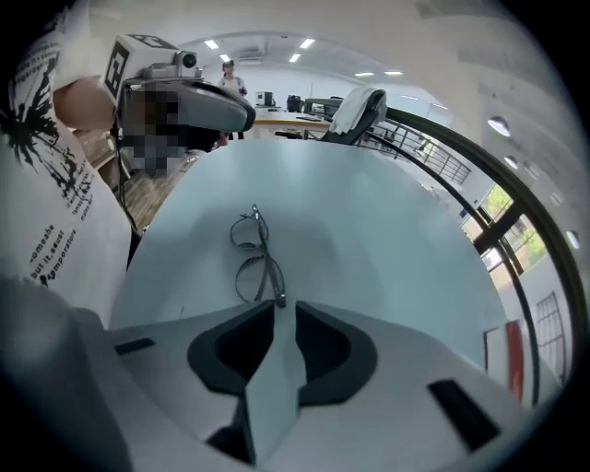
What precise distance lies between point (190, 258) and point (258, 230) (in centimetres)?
10.6

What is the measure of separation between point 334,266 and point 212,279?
0.510 ft

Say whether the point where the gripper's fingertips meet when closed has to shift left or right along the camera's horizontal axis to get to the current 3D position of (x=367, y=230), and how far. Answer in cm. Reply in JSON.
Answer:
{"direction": "right", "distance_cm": 14.4}

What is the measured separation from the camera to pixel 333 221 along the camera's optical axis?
23.2 centimetres

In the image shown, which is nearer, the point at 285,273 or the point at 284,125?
the point at 285,273

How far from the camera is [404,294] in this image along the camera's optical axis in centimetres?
15.3

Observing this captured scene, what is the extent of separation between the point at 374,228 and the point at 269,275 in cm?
20.2

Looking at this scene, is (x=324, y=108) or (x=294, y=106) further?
(x=294, y=106)

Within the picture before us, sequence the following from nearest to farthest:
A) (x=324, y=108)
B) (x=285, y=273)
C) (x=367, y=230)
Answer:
(x=285, y=273), (x=367, y=230), (x=324, y=108)

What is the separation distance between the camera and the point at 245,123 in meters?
0.099

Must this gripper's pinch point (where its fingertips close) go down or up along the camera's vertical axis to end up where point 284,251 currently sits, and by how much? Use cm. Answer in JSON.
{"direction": "up", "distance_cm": 3.1}

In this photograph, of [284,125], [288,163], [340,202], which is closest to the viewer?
[340,202]

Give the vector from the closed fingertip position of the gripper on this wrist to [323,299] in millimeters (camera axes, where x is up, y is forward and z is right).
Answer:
(-21, 43, 46)

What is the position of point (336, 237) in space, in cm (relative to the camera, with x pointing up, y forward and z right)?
(-0.4, 21.1, 7.4)

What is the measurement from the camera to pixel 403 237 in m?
0.223

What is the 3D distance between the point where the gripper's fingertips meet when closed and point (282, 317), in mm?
45

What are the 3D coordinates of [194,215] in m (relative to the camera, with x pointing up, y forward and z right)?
(0.035, 0.218, -0.168)

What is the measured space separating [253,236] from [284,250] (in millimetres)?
51

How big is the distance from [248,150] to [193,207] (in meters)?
0.314

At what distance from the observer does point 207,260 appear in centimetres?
16.8

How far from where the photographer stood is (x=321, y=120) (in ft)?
4.079

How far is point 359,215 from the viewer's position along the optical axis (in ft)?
0.822

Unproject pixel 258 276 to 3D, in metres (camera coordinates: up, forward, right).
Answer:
(-0.050, 0.162, -0.037)

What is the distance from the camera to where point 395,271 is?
17.7 centimetres

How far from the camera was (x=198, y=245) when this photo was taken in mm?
181

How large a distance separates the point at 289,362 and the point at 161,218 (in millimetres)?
303

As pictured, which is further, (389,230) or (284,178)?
(284,178)
